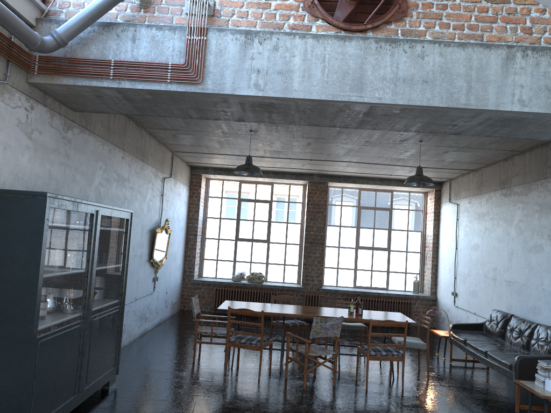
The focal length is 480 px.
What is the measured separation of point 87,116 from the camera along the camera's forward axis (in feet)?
20.6

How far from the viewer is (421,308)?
41.7 ft

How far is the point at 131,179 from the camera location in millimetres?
8171

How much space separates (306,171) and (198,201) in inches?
121

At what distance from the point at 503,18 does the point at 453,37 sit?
546 mm

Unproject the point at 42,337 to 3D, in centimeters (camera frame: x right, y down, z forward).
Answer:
(-209, 117, 427)

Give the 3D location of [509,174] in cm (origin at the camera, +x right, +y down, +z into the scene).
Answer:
(440, -60, 897)

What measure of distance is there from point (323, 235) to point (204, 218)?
3453 millimetres

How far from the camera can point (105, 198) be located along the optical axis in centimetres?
707

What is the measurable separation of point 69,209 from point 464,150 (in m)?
6.97

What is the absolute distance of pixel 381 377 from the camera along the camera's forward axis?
744cm

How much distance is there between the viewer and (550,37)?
15.8ft

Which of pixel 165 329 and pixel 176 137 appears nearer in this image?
pixel 176 137

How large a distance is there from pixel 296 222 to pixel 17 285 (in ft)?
33.0

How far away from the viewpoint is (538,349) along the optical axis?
6.77m

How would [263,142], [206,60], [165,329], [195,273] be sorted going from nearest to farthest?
[206,60], [263,142], [165,329], [195,273]

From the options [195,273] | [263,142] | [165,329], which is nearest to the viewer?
[263,142]

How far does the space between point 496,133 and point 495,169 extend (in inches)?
174

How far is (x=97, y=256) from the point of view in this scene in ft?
17.9

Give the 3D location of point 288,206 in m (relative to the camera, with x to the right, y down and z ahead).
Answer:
(0.38, -0.01, 13.76)

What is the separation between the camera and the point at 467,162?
32.5 feet

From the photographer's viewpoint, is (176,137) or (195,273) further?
(195,273)

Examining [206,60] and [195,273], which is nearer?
[206,60]
